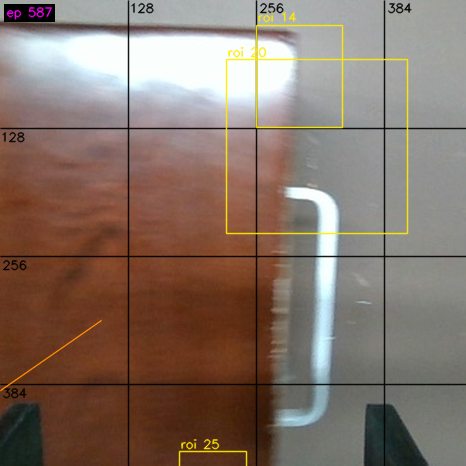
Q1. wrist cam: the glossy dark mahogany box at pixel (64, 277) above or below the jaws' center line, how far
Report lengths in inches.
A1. 0.4 inches up

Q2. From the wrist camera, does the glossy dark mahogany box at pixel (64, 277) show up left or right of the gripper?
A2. left

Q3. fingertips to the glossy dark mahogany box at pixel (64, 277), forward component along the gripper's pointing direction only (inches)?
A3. 6.1 inches

